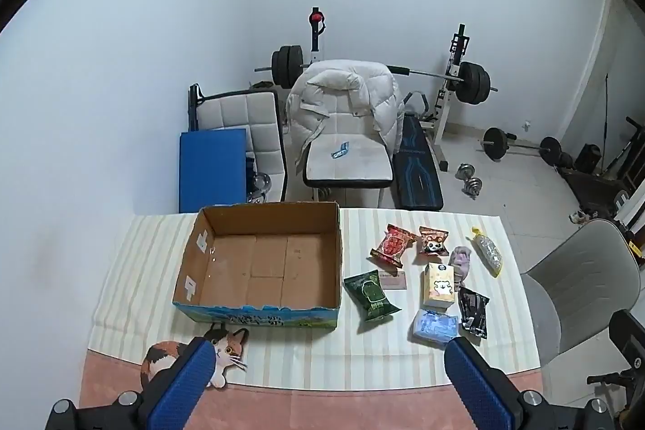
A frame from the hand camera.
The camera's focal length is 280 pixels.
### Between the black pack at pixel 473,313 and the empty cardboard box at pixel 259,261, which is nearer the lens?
black pack

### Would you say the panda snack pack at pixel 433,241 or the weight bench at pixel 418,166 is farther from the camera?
weight bench

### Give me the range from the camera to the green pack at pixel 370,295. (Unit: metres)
0.570

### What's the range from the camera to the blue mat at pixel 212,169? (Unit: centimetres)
103.7

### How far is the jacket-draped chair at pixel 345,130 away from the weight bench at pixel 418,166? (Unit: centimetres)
58.1

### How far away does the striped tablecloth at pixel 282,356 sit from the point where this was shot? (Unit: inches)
21.1

